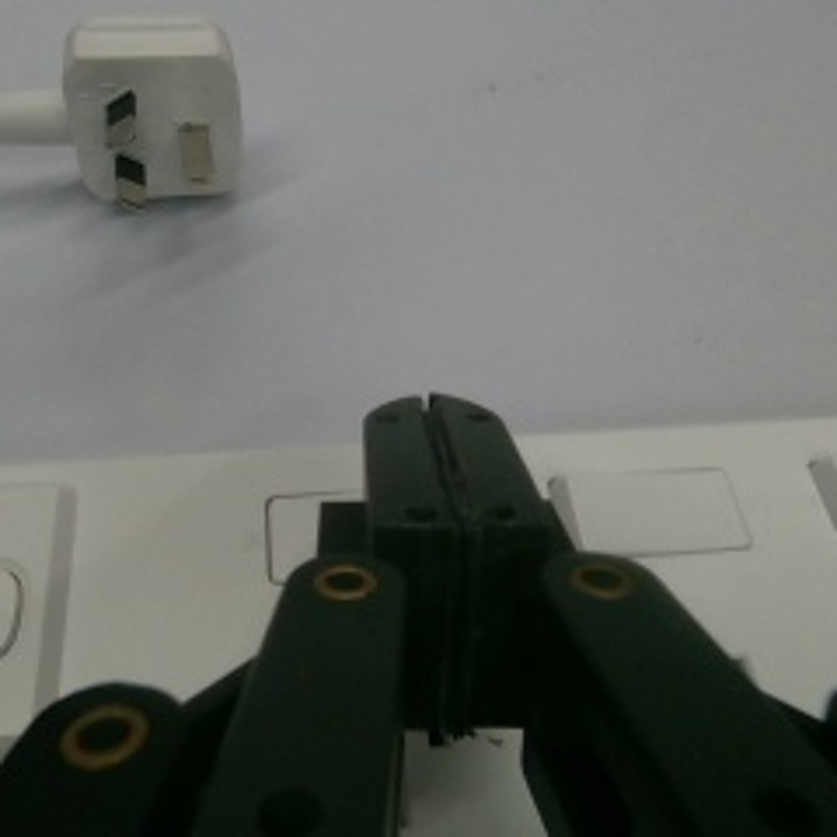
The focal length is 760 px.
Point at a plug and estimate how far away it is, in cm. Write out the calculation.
Location: (148, 85)
Opposite edges: (68, 113), (238, 113)
Span in the image = 238 - 68 = 170 px
Actual span: about 3.6 cm
Depth = focal length * actual span / span in the image = 760 * 3.6 / 170 = 16.1 cm
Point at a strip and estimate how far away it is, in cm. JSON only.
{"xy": [688, 514], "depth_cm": 11.8}
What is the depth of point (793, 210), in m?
0.19
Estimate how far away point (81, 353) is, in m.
0.16
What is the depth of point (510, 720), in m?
0.08
